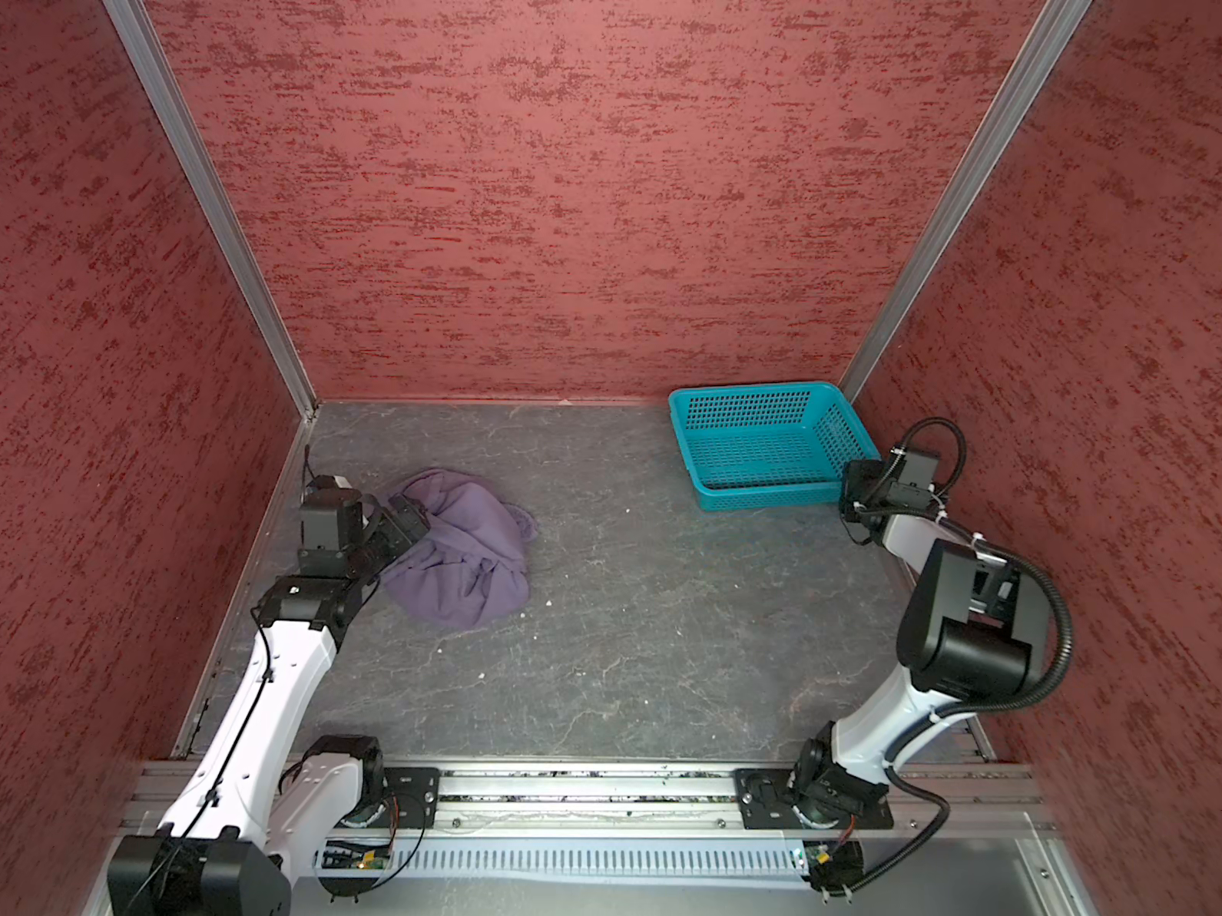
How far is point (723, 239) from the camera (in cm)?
96.1
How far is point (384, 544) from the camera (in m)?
0.710
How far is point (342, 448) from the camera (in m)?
1.160
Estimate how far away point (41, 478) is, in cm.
61.6
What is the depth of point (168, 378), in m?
0.821
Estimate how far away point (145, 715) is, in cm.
77.9
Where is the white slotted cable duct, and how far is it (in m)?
(453, 859), 0.716 m
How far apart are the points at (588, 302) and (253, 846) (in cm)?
92.3
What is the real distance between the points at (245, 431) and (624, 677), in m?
0.806
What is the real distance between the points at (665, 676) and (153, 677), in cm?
75.0
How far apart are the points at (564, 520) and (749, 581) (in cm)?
34.5
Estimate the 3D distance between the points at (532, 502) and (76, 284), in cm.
73.2
